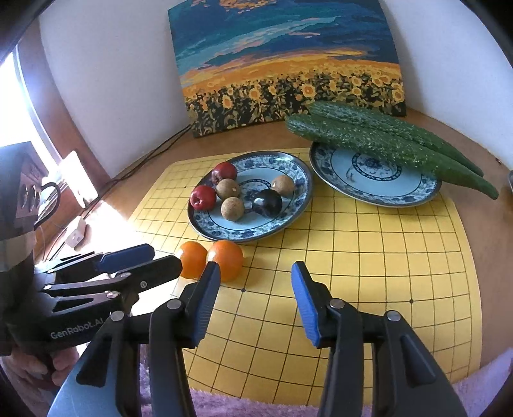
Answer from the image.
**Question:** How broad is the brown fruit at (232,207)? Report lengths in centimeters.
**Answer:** 2.4 centimeters

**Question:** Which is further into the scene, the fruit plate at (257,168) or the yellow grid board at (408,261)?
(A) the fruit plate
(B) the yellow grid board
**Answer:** (A) the fruit plate

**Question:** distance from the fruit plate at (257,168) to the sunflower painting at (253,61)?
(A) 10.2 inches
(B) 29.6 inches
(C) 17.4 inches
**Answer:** (A) 10.2 inches

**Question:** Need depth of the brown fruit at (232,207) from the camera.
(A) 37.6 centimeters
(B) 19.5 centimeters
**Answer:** (B) 19.5 centimeters

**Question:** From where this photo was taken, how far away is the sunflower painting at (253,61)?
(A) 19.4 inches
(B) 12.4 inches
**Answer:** (B) 12.4 inches

